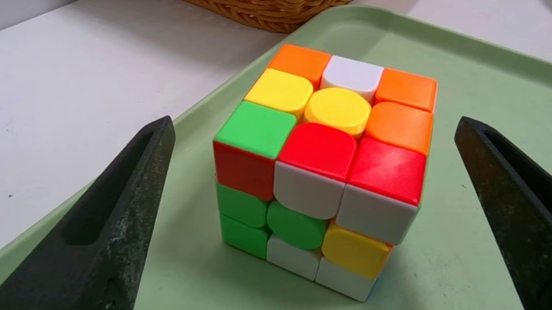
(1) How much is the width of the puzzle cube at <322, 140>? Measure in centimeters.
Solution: 5.6 cm
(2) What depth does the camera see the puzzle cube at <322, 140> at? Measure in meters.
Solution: 0.103 m
